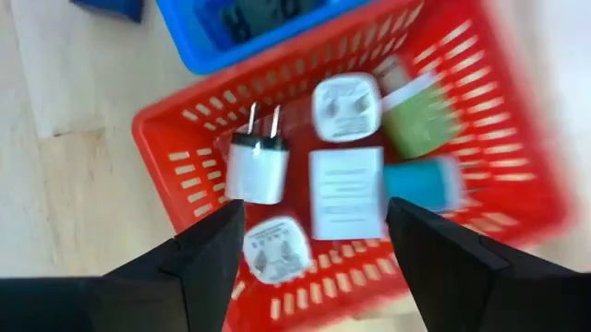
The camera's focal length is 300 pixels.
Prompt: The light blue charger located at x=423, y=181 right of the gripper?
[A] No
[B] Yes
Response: [B]

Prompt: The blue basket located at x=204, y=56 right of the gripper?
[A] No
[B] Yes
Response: [A]

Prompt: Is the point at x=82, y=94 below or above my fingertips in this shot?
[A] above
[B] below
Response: [A]

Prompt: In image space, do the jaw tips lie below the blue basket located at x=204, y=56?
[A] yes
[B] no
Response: [A]

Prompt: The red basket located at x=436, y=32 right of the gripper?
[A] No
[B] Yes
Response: [B]

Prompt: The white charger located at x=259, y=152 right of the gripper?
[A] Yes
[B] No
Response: [B]

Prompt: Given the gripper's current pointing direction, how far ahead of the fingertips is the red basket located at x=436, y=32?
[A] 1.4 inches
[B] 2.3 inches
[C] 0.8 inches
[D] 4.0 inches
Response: [B]

